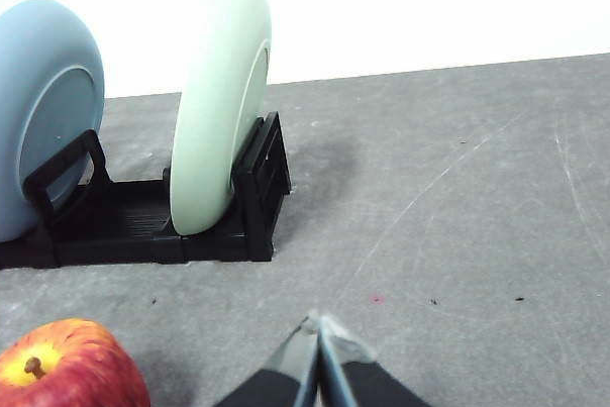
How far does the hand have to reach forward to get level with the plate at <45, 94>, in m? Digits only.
0.230

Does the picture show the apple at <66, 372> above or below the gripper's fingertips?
below

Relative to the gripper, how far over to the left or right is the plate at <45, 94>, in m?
left by 0.197

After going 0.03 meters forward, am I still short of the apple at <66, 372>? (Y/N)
Y

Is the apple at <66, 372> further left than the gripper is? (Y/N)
Y

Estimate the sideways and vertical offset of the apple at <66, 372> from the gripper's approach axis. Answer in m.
left by 0.109 / down by 0.053

